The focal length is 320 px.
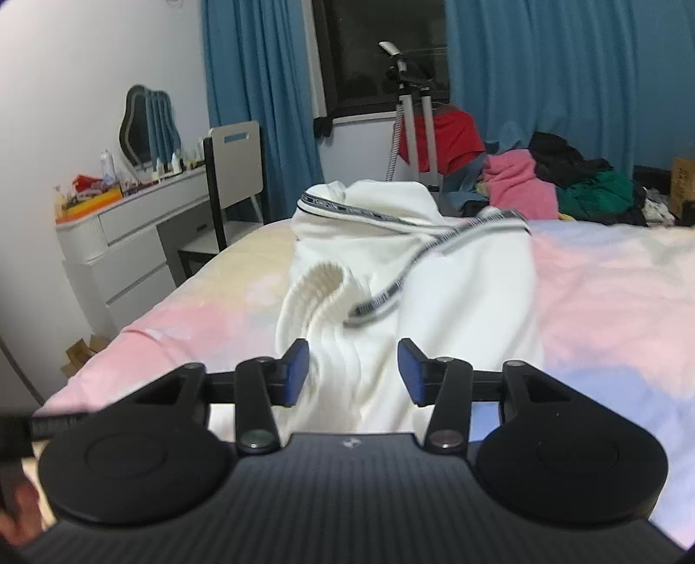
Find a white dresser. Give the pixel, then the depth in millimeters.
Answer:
[130, 243], 1075 millimeters

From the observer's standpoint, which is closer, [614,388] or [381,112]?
[614,388]

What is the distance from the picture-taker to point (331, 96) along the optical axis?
175.5 cm

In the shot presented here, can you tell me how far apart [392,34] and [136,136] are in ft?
5.163

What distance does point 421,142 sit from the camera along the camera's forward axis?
1265 mm

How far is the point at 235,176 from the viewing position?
136.5 centimetres

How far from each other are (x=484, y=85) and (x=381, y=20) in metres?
0.736

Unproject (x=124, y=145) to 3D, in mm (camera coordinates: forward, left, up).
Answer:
(1380, 1290, 724)

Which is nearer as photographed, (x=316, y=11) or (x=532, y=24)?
(x=532, y=24)

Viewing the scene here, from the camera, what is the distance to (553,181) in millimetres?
1062

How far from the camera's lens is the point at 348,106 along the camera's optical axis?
1.734 meters

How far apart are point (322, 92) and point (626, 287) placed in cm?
191.0

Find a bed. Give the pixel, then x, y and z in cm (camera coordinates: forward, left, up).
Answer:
(608, 295), at (32.2, -32.7, -2.8)

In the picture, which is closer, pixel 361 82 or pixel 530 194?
pixel 530 194

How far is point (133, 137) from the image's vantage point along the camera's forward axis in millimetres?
1426

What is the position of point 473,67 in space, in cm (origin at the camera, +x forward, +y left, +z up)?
(123.4, -56.7, 98.1)

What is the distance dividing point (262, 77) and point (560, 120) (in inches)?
67.39

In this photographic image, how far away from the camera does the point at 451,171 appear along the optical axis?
127.6 cm

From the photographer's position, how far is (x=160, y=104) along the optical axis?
1.545 meters
